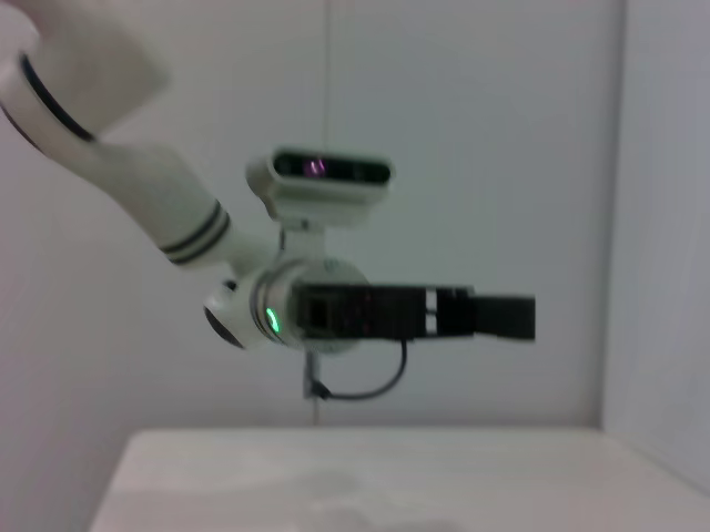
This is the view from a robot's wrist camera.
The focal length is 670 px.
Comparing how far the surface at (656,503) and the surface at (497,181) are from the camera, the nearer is the surface at (656,503).
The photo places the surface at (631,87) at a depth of thirty-eight inches.
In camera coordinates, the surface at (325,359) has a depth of thirty-seven inches.
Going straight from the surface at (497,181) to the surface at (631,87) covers nine inches.
